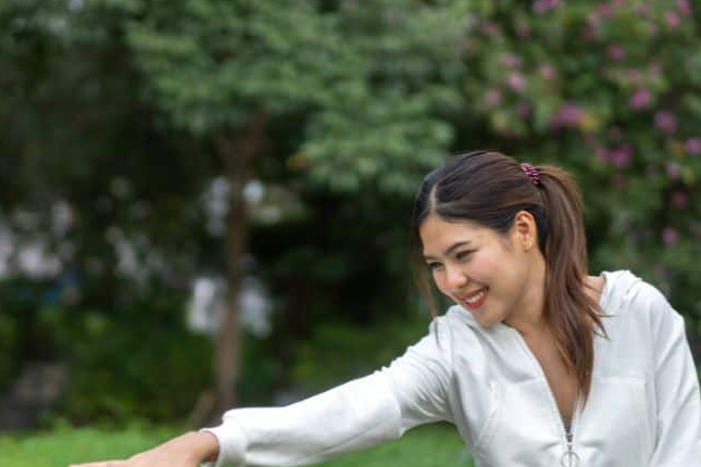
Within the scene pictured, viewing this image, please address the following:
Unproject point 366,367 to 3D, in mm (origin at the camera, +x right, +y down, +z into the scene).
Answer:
(139, 1147, 12710)

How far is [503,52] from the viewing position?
10.4m

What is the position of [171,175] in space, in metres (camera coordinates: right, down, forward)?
(-1.69, -0.55, 13.96)

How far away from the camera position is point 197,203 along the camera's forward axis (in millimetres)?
14524

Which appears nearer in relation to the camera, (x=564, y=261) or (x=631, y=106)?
(x=564, y=261)

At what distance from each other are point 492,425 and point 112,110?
10.1 metres

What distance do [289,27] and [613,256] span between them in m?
2.94

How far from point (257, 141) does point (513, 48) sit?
2059mm

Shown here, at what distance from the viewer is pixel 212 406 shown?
39.8ft

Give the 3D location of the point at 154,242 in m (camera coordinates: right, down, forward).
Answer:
(-1.94, 0.09, 14.73)

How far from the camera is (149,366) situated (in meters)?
13.1

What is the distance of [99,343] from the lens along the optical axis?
1329cm

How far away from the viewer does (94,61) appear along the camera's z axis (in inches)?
491

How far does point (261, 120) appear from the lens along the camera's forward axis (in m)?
10.8

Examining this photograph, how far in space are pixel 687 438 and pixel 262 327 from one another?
40.5 ft

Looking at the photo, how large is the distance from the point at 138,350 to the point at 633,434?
34.2ft

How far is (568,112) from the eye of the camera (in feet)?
34.7

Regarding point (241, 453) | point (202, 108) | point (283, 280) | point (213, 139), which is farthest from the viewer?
point (283, 280)

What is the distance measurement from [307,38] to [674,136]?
9.57ft

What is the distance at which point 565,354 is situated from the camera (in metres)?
3.32

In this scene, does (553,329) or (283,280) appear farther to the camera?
(283,280)

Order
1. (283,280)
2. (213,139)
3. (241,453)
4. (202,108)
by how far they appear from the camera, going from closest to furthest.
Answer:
(241,453) → (202,108) → (213,139) → (283,280)

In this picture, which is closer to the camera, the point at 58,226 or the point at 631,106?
the point at 631,106
